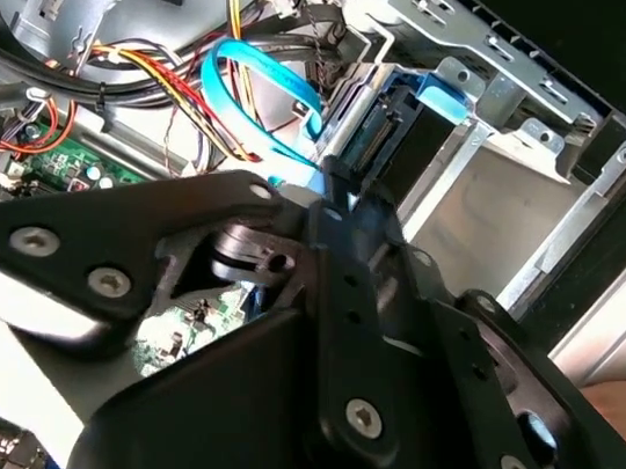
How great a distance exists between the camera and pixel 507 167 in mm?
235

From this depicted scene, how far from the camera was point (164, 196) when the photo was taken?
0.093 meters

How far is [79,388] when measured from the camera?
65 mm

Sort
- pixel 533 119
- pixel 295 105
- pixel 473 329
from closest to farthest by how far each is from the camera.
pixel 473 329, pixel 533 119, pixel 295 105

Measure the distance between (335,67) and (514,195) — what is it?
0.115m

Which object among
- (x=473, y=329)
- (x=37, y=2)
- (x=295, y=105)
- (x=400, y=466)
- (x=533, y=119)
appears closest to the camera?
(x=400, y=466)

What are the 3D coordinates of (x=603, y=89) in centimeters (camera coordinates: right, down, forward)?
(8.5, -4.2, 13.0)

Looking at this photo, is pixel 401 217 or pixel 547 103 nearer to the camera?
pixel 547 103

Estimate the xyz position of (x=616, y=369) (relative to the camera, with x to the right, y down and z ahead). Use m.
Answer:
(0.257, 0.115, 0.381)

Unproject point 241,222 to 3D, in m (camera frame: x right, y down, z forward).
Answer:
(-0.016, -0.003, 0.103)

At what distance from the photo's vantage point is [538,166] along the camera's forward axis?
171 mm

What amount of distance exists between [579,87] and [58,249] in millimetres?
143

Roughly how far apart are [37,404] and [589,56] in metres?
0.153

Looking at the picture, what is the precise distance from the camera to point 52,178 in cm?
28.9

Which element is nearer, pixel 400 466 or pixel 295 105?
pixel 400 466

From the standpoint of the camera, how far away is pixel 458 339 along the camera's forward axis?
0.091 m

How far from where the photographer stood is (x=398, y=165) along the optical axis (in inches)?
6.23

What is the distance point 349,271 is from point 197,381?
0.040 meters

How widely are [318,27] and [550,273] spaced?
0.157 meters

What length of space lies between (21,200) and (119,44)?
0.710 ft

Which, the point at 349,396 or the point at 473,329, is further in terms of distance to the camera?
the point at 473,329

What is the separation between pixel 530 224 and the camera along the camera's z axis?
0.621 ft

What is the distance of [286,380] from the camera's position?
0.075m
